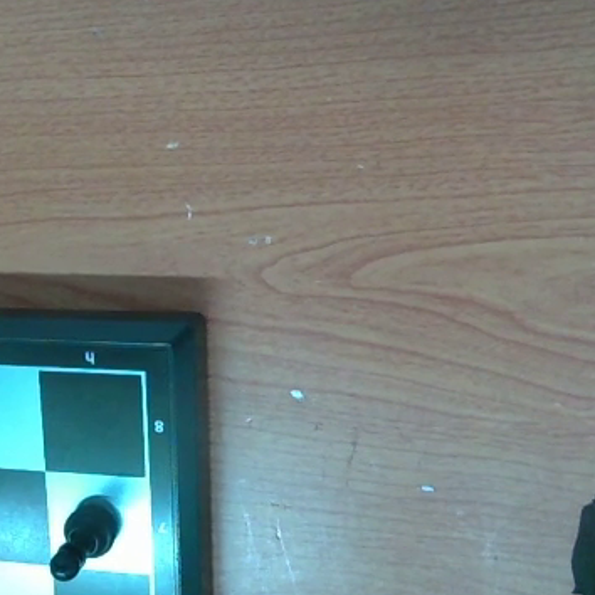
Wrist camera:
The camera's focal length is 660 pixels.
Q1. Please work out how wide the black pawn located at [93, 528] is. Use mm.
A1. 13 millimetres.

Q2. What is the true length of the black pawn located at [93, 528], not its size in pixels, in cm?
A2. 2.6 centimetres.

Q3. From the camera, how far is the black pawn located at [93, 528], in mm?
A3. 193 millimetres.

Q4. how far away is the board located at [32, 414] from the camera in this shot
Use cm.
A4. 19.5 centimetres.

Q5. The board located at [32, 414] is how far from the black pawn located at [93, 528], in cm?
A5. 3.8 centimetres.

